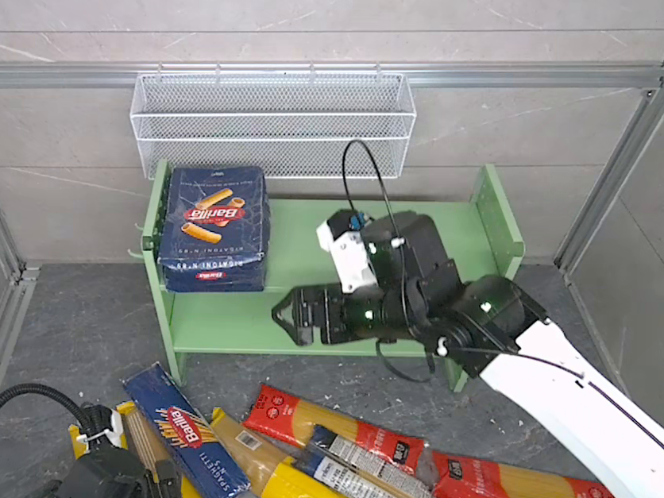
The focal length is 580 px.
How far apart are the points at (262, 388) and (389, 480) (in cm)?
27.0
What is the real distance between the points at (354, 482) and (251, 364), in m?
0.297
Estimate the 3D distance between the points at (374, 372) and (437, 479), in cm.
22.8
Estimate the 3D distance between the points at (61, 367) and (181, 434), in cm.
30.1
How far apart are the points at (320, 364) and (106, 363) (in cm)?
39.6
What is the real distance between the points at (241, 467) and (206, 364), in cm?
22.8
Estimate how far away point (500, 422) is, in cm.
99.6
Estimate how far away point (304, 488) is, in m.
0.884
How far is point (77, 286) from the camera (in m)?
1.198
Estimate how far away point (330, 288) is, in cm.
62.0
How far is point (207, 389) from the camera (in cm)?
103.3
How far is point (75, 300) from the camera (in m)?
1.167
